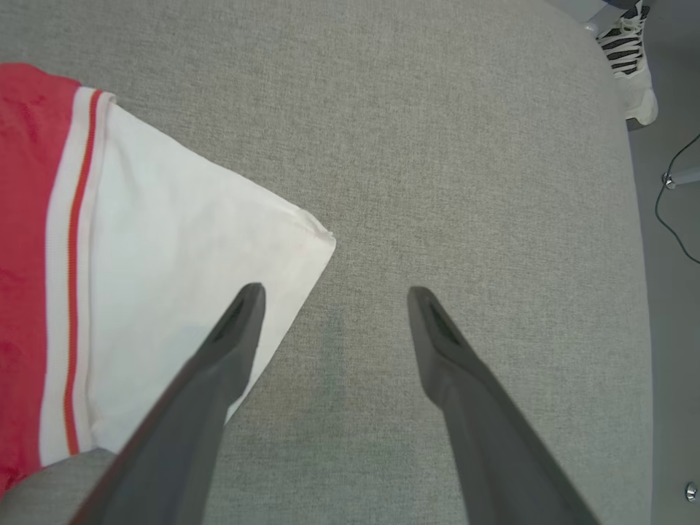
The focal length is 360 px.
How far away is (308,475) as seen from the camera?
0.544ft

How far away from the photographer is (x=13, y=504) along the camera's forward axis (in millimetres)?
126

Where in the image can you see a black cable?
(687, 254)

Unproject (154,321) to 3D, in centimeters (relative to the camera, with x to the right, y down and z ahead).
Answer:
(-8.4, 2.6, 14.8)

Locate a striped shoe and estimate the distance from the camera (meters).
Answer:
(631, 58), 0.563 meters

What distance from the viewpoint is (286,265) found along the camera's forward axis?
171mm

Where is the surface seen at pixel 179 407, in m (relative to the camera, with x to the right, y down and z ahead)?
(-0.033, 0.028, 0.066)

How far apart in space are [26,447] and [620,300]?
0.332 metres

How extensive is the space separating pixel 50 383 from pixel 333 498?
13.3 centimetres

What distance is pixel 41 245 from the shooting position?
133 millimetres

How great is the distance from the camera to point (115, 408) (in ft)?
0.461

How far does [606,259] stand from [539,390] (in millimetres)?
102

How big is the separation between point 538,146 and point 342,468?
22.4 cm

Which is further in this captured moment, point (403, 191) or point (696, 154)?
point (696, 154)

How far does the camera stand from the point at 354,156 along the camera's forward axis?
0.193 metres

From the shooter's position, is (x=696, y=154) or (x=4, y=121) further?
(x=696, y=154)

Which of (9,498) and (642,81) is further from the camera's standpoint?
(642,81)

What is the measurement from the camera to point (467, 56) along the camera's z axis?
231 millimetres

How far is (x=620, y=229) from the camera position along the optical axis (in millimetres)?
258
